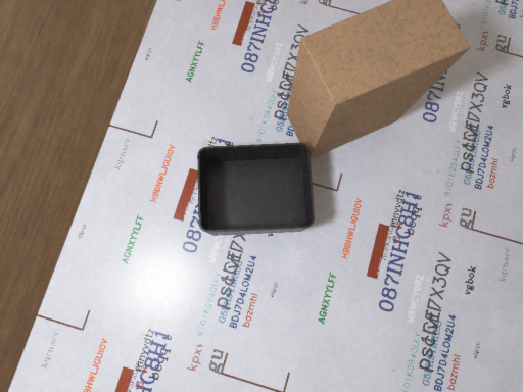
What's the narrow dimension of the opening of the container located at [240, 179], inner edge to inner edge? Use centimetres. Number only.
8.0
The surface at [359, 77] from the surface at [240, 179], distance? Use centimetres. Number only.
18.1
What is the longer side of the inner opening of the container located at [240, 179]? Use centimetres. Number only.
10.5
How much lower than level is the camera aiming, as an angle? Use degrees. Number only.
80
